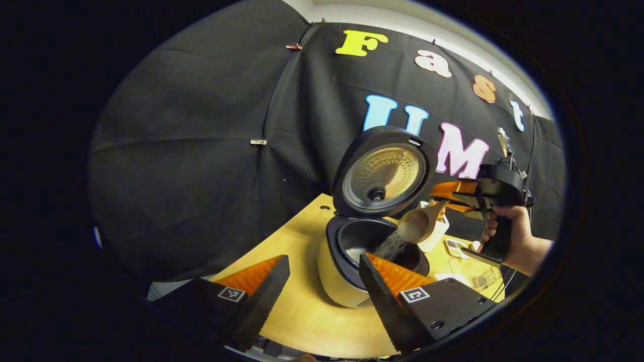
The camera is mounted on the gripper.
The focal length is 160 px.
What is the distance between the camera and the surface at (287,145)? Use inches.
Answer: about 33.1 in
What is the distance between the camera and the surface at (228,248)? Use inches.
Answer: about 31.9 in
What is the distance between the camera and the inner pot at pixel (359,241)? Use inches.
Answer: about 15.9 in
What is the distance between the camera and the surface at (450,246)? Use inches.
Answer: about 21.6 in
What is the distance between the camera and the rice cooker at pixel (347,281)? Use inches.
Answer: about 8.7 in
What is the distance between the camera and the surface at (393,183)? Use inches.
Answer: about 14.5 in
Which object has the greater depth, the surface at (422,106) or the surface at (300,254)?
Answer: the surface at (422,106)
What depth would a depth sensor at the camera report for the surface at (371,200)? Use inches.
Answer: about 15.3 in
